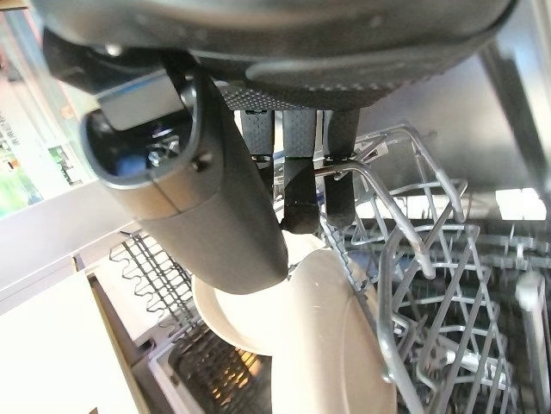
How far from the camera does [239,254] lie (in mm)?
76

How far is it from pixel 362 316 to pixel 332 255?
0.126 ft

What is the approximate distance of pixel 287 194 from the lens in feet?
0.42

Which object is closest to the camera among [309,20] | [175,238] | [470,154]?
[309,20]

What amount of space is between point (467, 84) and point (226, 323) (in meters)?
0.36

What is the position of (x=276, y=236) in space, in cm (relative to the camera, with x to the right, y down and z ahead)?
(0.1, 0.7, 8.6)

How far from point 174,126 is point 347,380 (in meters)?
0.13

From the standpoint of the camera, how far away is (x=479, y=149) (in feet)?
0.79

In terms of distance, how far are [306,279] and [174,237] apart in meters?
0.09

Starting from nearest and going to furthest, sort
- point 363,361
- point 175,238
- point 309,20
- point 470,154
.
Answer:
point 309,20
point 175,238
point 363,361
point 470,154

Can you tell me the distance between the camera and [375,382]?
127 millimetres

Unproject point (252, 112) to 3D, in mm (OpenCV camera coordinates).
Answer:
(-9, -43, 109)

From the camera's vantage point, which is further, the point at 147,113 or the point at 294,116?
the point at 294,116

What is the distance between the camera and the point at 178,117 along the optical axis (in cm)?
5.2

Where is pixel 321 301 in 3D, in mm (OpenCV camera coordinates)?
(25, 45, 136)

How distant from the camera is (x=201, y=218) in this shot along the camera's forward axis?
0.199ft

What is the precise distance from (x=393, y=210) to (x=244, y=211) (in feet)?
0.36

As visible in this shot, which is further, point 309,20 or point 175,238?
point 175,238

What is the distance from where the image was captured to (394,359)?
10.6cm

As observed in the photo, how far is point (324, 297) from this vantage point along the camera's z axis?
138 millimetres

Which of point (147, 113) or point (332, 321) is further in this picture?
point (332, 321)

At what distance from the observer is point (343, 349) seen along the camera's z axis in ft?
0.42

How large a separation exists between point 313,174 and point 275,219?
0.06 m
